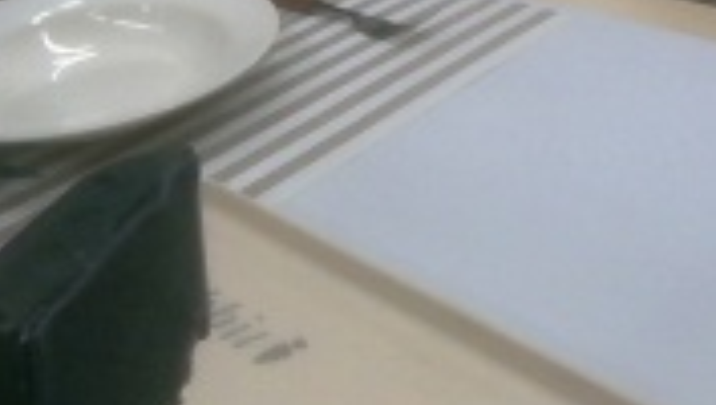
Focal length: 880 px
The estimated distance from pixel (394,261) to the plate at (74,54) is 28cm.
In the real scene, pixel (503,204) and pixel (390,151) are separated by 7cm, point to point.
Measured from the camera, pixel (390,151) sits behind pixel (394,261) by 7cm.
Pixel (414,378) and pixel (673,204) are 15cm apart.
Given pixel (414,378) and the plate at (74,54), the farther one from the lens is the plate at (74,54).
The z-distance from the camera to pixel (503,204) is 40cm.
